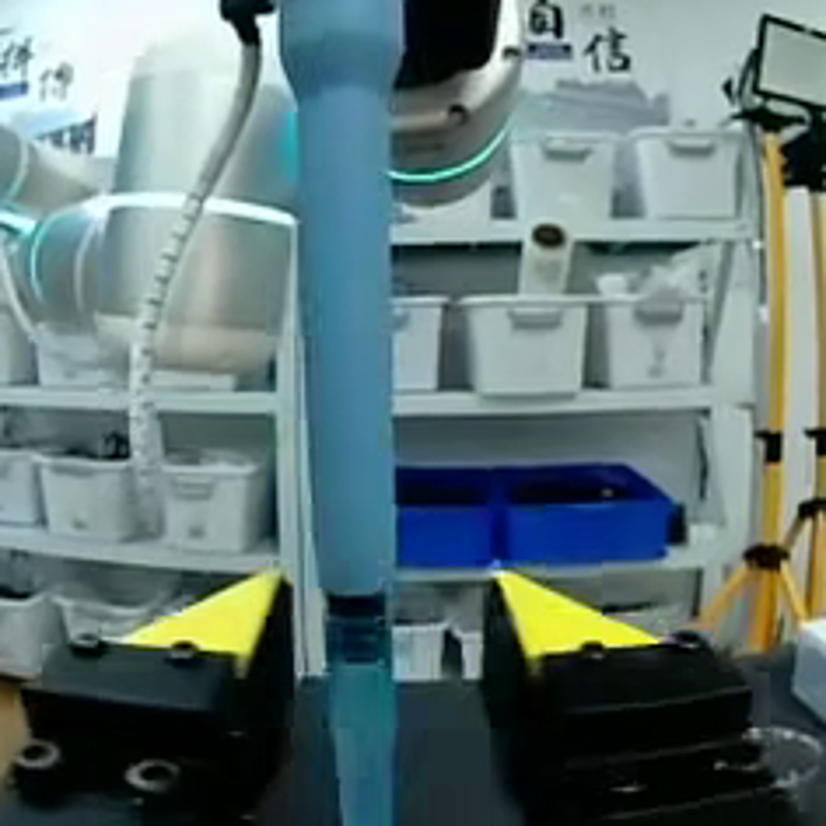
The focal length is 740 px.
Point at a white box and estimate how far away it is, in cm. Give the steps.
Location: (530, 337)
Edges: (470, 344), (586, 344)
Apparent size = 586 − 470 = 116 px
Physical size ≈ 27.1 cm
Depth = focal length × physical size / apparent size = 740 × 27.1 / 116 = 172.9 cm
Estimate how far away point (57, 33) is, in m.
2.50
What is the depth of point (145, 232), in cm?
33.7
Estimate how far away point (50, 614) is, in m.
1.86
